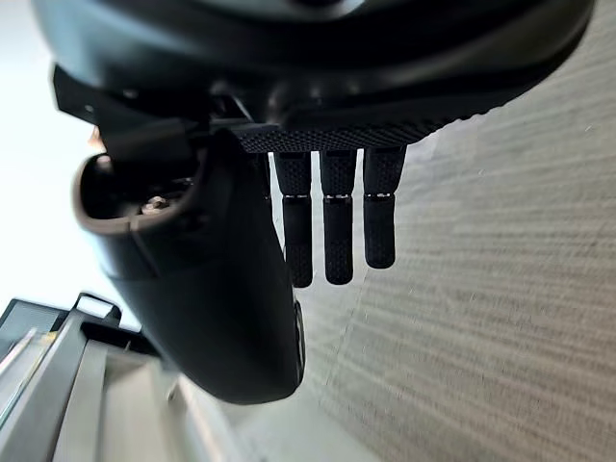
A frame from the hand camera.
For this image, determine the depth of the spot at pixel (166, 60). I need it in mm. 45 millimeters.
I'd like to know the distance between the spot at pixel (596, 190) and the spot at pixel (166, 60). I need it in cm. 69.6 centimeters.
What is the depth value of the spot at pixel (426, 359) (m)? 0.596 meters.
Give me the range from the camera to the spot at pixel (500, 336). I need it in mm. 516 millimeters.
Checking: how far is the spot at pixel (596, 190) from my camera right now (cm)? 50.7 centimeters.
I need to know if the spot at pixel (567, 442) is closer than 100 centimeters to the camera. Yes.
